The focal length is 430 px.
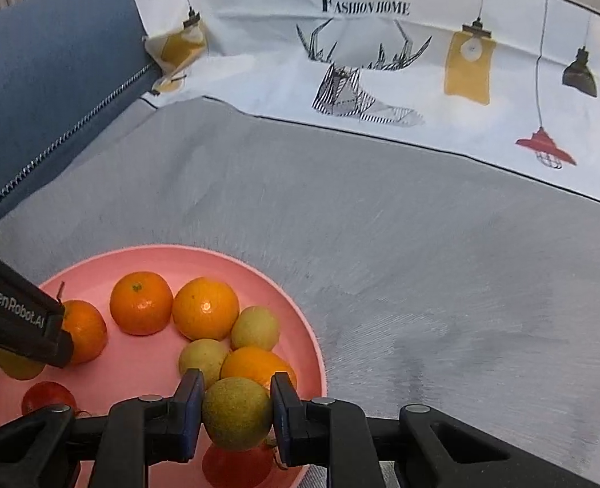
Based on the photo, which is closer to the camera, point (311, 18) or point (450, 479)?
point (450, 479)

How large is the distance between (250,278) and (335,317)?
60 millimetres

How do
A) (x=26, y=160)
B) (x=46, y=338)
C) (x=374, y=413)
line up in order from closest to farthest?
(x=46, y=338) < (x=374, y=413) < (x=26, y=160)

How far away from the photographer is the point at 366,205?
350mm

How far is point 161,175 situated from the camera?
0.36 meters

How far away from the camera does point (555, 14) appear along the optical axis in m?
0.43

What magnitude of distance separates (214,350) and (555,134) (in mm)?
471

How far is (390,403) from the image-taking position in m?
0.22

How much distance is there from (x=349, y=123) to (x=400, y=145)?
6.1 cm

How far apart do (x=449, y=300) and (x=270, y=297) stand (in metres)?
0.13

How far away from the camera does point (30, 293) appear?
0.11 metres

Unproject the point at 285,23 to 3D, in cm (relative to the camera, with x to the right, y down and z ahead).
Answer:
(-1.1, -29.8, 52.7)

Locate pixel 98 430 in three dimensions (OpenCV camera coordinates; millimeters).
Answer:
(-44, 41, 80)

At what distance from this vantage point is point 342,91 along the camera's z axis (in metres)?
0.47

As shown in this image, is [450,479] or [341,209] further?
[341,209]

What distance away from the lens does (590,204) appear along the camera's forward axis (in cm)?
36.8

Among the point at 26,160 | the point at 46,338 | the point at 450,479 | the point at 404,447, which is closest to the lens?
the point at 450,479

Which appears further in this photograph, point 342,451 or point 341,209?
point 341,209

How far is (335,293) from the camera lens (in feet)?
0.93

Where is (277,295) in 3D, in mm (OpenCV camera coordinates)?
(-13, 29, 245)

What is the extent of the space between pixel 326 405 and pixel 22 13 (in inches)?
19.24

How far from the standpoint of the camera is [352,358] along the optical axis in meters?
0.24

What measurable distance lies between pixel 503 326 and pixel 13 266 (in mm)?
354
